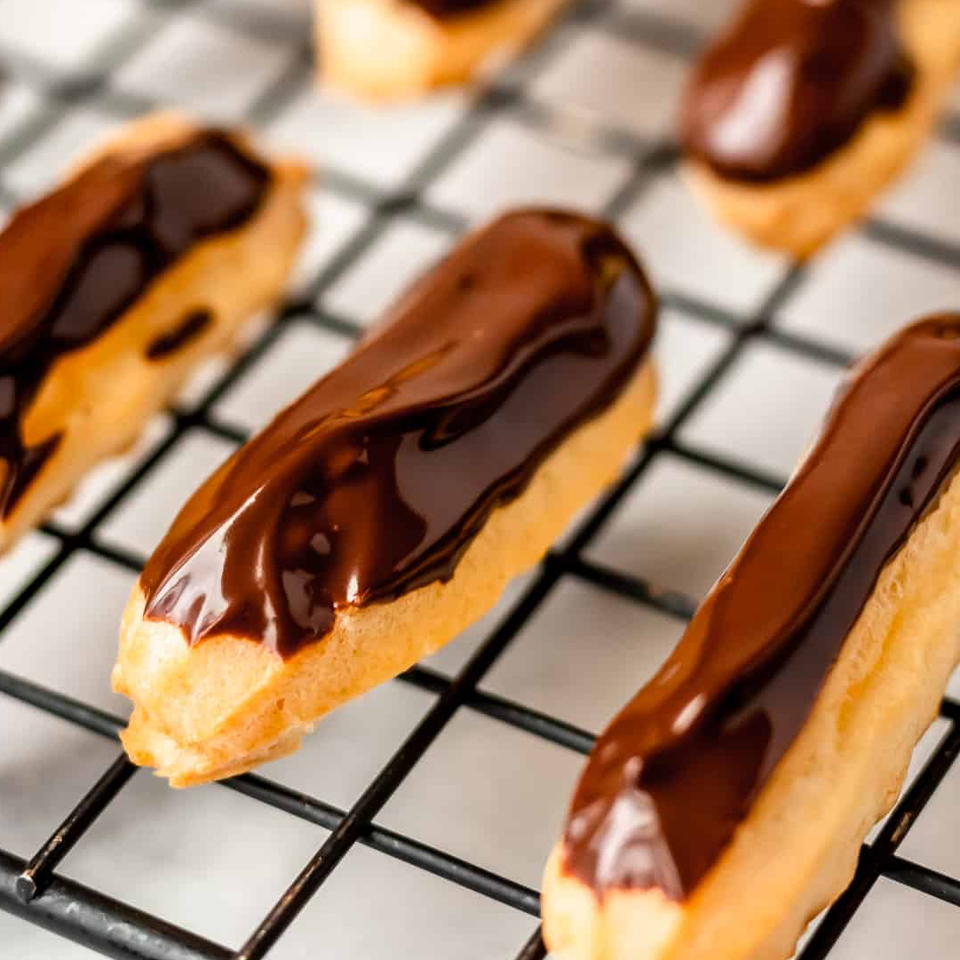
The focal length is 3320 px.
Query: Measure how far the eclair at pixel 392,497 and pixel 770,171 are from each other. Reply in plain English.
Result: Between the eclair at pixel 392,497 and pixel 770,171, the distance is 10.2 cm.
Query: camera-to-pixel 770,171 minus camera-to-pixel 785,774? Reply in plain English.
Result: In this image, pixel 770,171 is behind pixel 785,774 by roughly 10.3 cm.
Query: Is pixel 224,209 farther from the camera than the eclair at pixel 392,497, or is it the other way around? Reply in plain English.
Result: As for pixel 224,209 and the eclair at pixel 392,497, the farther away is pixel 224,209.
